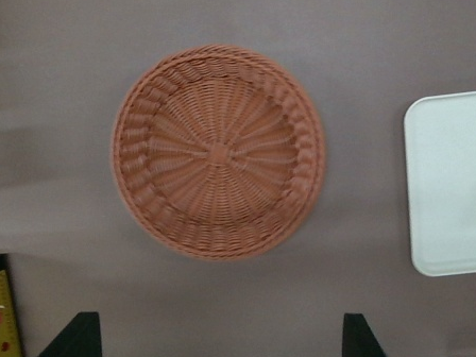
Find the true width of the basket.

~29.1 cm

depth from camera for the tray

~60.0 cm

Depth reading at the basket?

~60.2 cm

